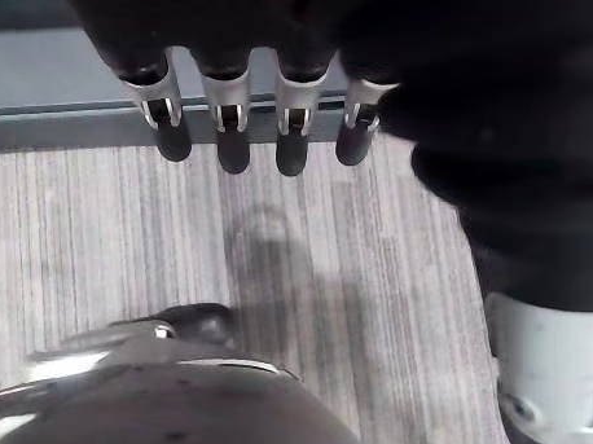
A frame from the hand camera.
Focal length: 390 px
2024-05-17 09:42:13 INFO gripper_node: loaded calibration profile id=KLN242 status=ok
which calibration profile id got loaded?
KLN242
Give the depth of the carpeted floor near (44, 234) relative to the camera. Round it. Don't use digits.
fifty-seven centimetres
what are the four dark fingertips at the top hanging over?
They're over the grey streaked floor and the grey strip along its edge.
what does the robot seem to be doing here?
hand open, not holding anything
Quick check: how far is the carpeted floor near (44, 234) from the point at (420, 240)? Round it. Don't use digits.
fifty-eight centimetres
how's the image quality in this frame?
soft and a bit blurry
